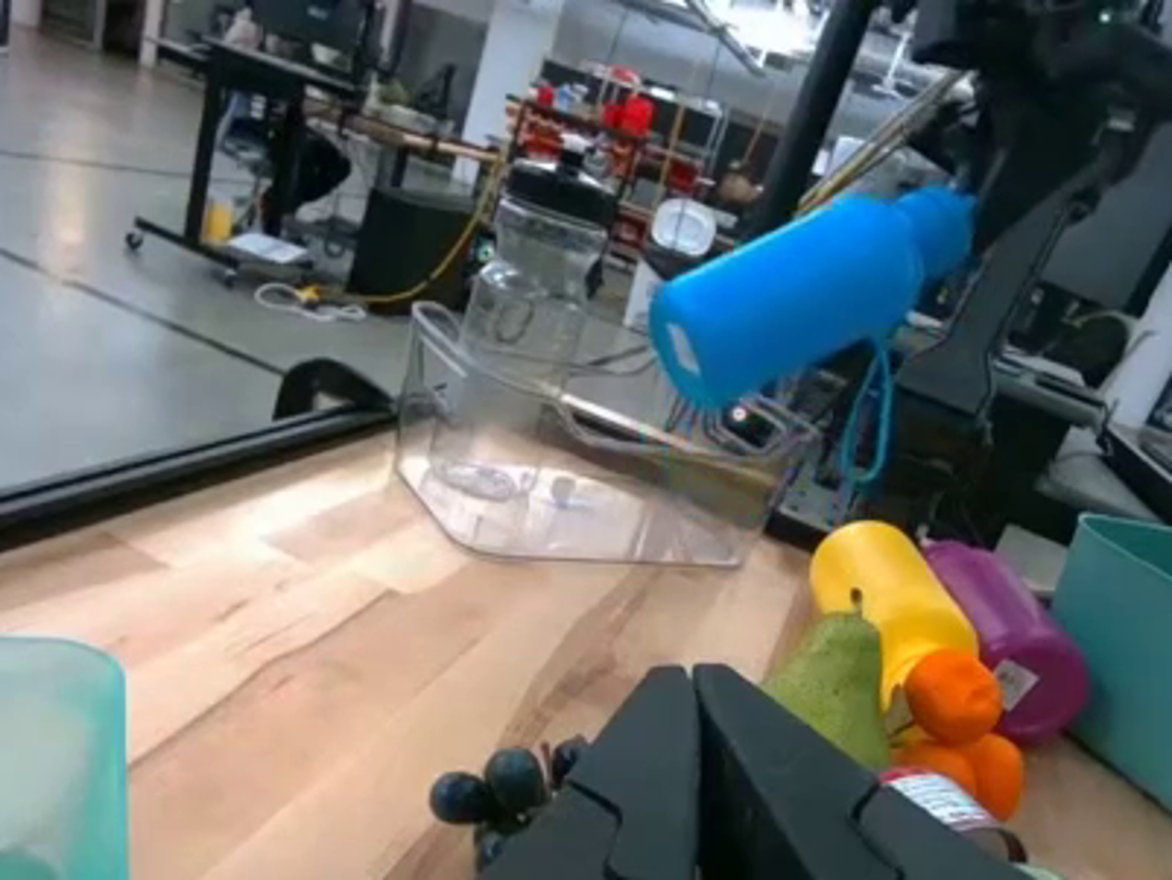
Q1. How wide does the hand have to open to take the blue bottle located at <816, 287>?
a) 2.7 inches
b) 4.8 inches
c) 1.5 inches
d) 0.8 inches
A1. a)

